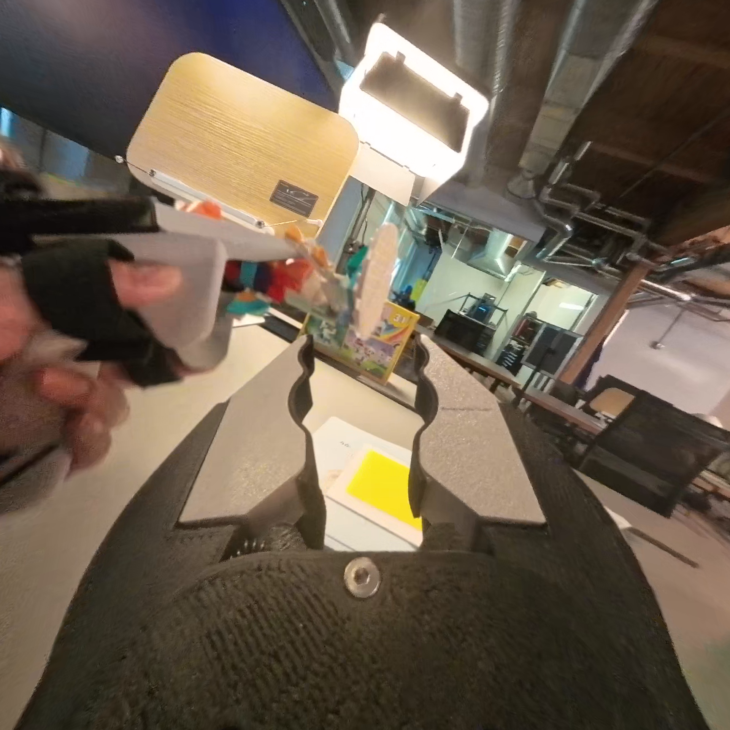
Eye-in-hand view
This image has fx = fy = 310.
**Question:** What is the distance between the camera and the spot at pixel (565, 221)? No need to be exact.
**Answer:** ~4.17 m.

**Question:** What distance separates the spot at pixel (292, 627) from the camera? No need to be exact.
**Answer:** ~0.04 m.

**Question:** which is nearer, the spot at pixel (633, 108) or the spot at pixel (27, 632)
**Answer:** The spot at pixel (27, 632).

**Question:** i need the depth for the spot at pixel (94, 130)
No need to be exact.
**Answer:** ~1.08 m.

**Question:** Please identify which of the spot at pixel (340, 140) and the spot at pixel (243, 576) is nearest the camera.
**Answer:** The spot at pixel (243, 576).

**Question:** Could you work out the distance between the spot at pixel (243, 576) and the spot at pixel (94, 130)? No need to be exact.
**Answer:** ~1.63 m.

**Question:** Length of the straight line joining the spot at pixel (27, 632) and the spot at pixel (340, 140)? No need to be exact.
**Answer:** ~0.60 m.

